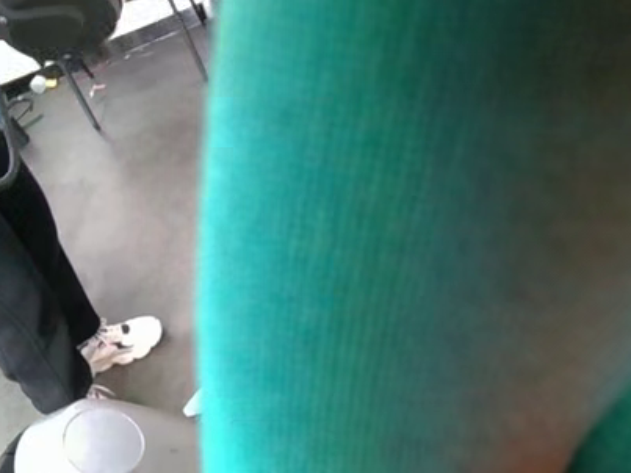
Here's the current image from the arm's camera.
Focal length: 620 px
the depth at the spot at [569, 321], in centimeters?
5.5 cm
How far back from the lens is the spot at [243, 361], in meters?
0.060 m
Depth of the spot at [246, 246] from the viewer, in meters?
0.058 m
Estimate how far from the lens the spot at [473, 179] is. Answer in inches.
1.9 in
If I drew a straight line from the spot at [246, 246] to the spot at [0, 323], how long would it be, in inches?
39.1 in
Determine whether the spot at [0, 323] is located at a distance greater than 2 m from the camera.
no
